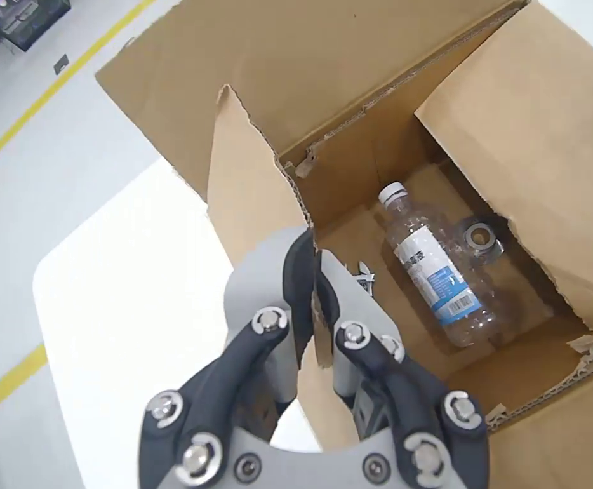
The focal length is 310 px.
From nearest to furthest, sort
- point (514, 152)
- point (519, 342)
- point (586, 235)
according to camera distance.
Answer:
1. point (586, 235)
2. point (514, 152)
3. point (519, 342)

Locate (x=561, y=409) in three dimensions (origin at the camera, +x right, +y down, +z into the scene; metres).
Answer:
(0.144, 0.089, 0.145)

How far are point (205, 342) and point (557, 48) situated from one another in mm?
471

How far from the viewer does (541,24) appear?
0.672ft

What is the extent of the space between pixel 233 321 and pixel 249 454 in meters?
0.04

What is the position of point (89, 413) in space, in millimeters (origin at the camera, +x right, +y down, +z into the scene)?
(-319, 259, 455)

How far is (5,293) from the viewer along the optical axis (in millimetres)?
1486

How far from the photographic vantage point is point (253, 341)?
0.279 ft

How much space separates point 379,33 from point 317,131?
0.08m

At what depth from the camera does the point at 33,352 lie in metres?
1.34

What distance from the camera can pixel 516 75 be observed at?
214 millimetres

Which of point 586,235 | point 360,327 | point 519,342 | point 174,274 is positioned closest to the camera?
point 360,327

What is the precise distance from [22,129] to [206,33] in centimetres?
225.1

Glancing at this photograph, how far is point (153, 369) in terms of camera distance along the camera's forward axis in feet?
1.42

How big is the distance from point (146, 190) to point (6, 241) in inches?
64.91

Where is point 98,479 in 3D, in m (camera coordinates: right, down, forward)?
(-0.292, 0.344, 0.423)

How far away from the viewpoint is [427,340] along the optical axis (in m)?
0.32

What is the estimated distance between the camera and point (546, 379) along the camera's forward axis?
16.7cm

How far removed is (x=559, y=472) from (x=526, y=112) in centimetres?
23.3

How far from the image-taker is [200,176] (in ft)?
0.80

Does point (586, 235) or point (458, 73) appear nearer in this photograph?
point (586, 235)

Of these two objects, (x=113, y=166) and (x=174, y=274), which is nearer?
(x=174, y=274)

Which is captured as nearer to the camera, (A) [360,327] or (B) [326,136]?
(A) [360,327]
